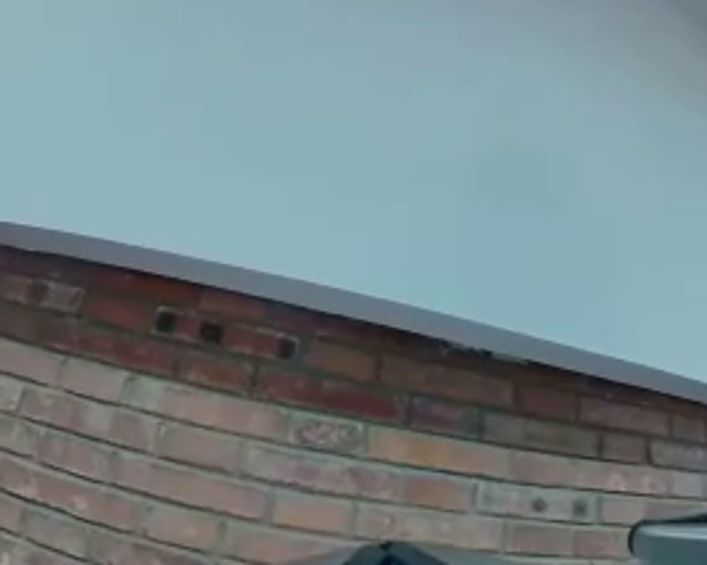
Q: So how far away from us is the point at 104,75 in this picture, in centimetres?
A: 63.8 cm
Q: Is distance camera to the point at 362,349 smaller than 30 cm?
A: No
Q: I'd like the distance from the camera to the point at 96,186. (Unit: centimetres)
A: 53.7 cm
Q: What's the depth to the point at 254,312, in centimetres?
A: 63.2 cm
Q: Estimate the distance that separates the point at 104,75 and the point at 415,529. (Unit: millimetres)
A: 929 mm
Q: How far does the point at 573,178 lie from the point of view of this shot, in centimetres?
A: 67.3 cm
